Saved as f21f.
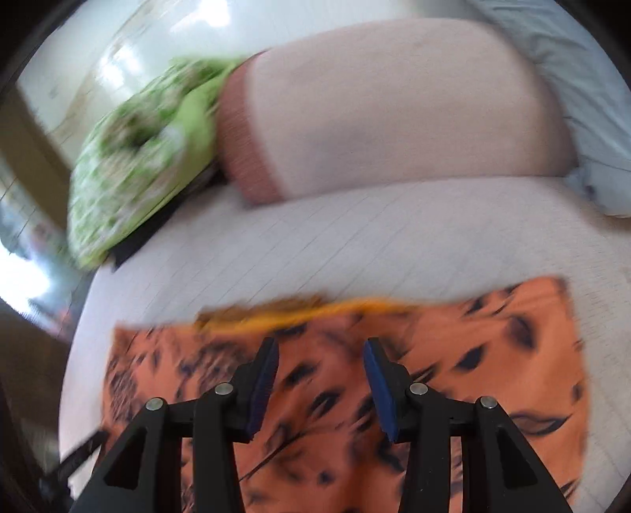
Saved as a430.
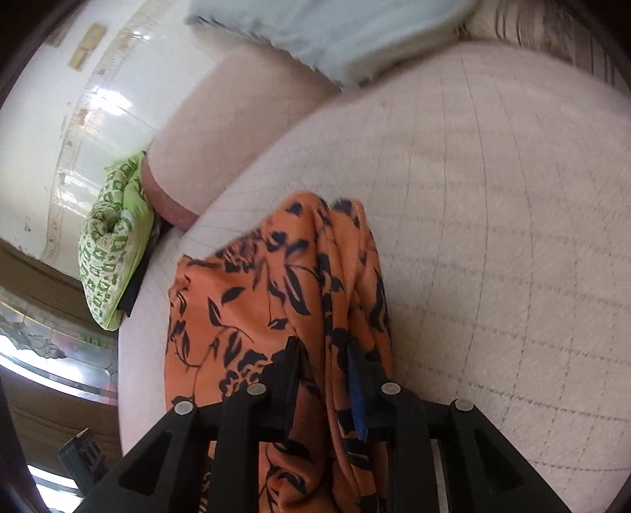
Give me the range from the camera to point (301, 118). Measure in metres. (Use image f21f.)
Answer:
0.252 m
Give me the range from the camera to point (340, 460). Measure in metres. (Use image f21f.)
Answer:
0.108 m
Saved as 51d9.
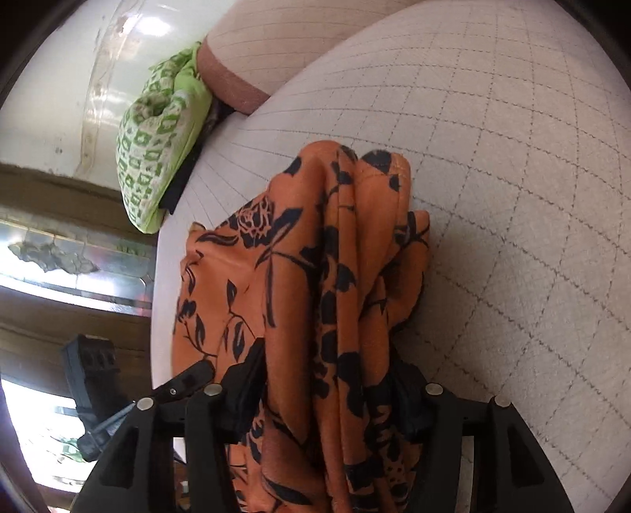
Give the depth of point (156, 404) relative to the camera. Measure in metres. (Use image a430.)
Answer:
0.317 m
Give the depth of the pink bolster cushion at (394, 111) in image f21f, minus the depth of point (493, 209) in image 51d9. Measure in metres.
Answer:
0.117 m
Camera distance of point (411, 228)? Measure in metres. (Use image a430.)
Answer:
0.174 m
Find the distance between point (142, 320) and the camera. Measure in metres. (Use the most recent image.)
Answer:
0.895 m
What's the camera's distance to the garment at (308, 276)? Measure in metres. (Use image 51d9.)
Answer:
0.083 m
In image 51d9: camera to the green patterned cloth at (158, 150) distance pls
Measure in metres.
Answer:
0.366 m
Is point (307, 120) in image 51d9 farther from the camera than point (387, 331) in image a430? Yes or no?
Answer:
Yes
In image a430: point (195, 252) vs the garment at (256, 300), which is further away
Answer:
Point (195, 252)
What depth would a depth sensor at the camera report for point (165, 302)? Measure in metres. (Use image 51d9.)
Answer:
0.486 m
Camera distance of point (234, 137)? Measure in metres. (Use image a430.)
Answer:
0.403 m
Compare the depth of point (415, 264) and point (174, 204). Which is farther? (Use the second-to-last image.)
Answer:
Point (174, 204)
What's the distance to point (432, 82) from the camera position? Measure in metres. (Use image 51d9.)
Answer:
0.139 m
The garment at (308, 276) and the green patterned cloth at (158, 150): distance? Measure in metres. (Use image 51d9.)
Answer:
0.503 m
